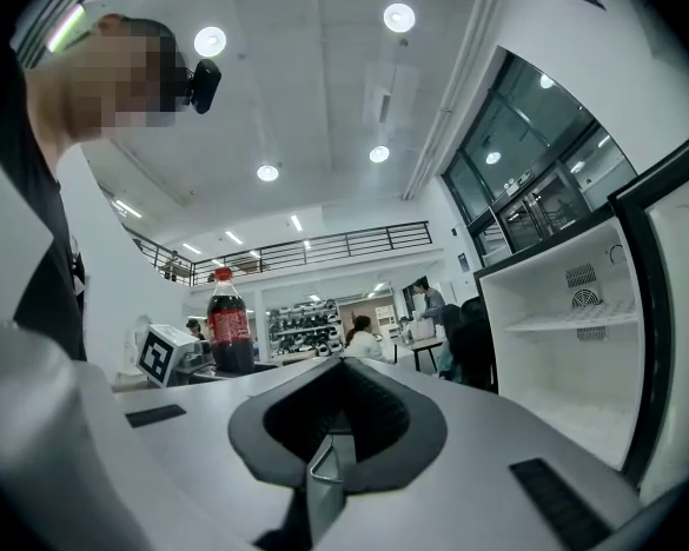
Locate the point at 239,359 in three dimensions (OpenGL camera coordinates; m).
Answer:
(-0.143, -0.116, -0.211)

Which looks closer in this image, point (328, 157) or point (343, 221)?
point (328, 157)

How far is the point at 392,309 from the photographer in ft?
17.055

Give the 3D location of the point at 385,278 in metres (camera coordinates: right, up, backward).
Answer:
(1.212, -0.087, -5.163)

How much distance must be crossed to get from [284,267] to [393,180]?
13.268ft

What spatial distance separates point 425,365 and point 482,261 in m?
2.668

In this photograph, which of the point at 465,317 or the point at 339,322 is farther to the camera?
the point at 339,322

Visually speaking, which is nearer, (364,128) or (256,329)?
(364,128)

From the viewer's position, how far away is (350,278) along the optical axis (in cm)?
483.6

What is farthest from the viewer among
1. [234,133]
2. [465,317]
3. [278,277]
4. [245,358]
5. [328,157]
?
[278,277]

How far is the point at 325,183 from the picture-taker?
4.544m

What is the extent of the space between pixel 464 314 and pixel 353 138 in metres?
4.175

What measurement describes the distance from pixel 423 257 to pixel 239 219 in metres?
5.599

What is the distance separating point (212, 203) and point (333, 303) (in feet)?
14.872

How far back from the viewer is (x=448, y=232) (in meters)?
4.152

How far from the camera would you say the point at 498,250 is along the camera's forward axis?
10.214ft

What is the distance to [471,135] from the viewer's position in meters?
2.820

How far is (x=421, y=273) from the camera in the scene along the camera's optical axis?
17.722ft

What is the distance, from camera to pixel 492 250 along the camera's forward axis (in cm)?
331.3

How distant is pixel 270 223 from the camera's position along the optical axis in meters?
5.220

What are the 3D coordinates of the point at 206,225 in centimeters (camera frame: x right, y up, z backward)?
(-448.8, 161.8, -483.8)

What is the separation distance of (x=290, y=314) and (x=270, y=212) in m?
3.097

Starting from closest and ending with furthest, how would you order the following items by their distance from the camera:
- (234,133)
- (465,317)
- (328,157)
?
(465,317), (234,133), (328,157)
